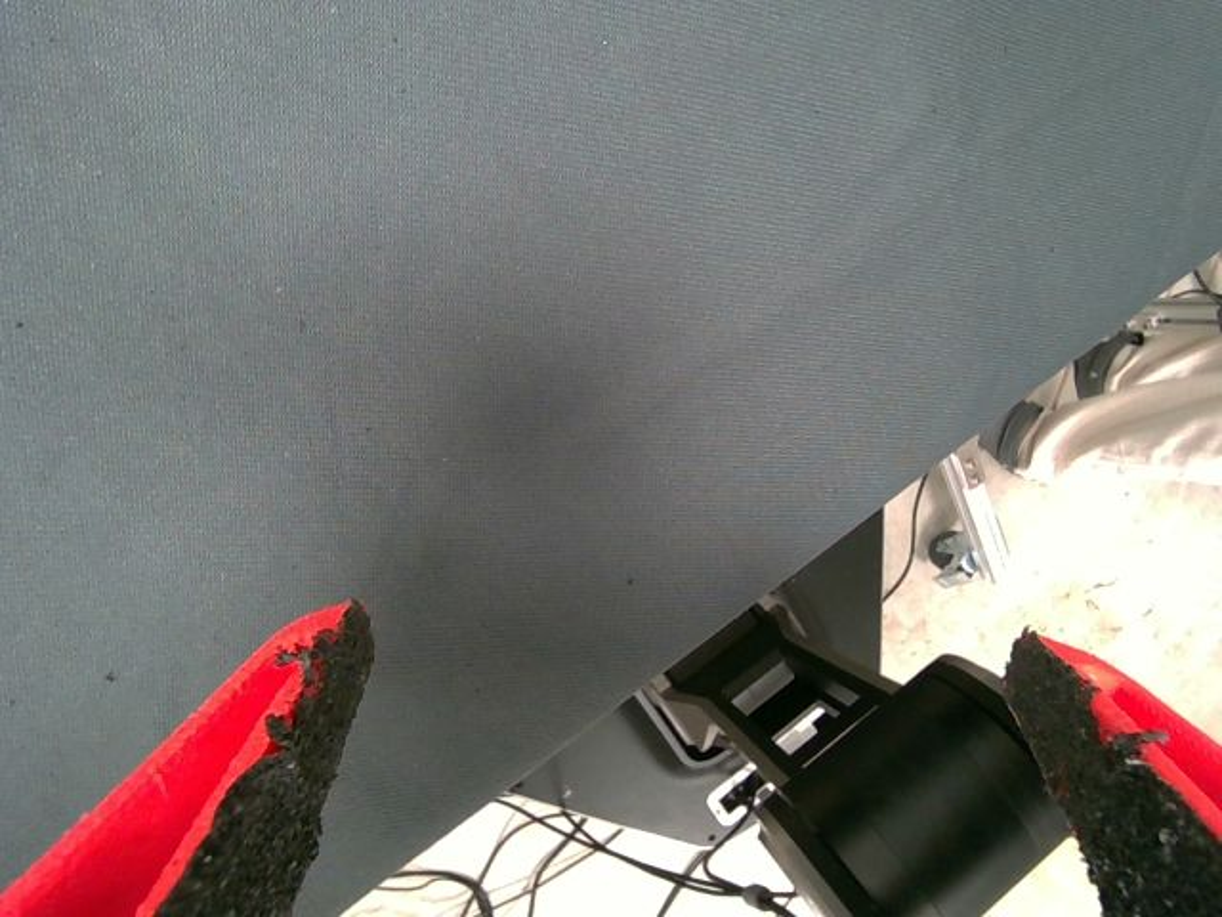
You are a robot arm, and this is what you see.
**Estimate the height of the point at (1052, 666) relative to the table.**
Its height is 10 centimeters.

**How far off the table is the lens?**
It's 16 centimeters up.

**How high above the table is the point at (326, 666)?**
Its height is 8 centimeters.

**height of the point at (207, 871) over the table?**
Its height is 10 centimeters.

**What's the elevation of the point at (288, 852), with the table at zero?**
It's 9 centimeters up.

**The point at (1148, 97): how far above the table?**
Its height is 0 centimeters.

